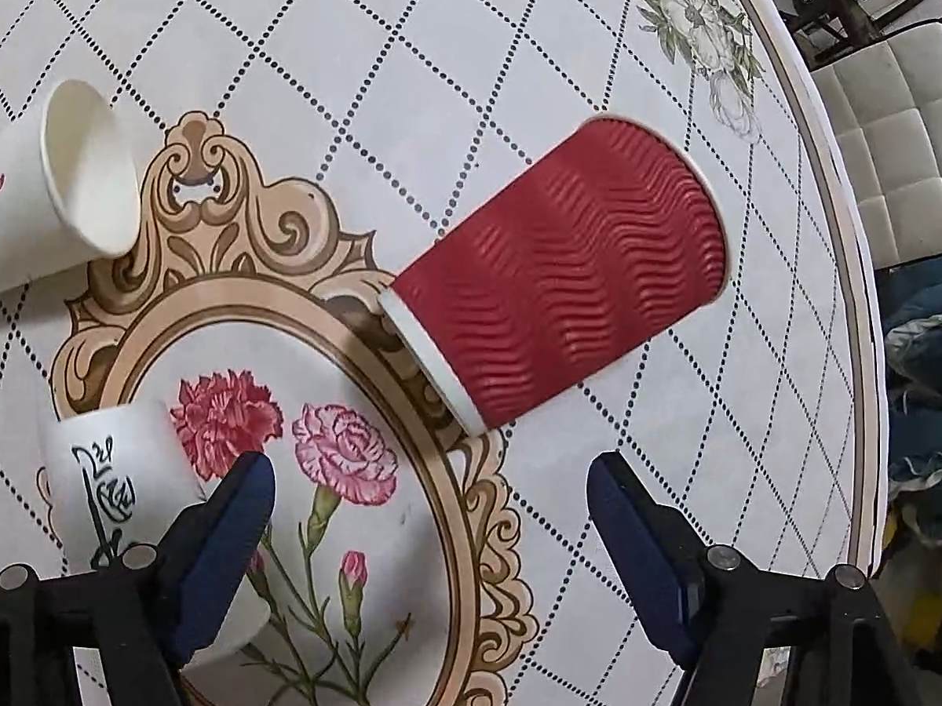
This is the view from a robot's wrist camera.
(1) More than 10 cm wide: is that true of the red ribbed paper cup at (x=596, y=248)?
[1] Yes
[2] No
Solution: [2]
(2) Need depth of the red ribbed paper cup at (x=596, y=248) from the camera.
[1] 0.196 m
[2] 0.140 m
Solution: [2]
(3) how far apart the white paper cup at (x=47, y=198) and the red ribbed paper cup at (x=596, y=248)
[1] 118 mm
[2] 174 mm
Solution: [2]
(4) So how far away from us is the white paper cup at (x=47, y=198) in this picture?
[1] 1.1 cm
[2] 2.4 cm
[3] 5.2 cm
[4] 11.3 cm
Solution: [4]
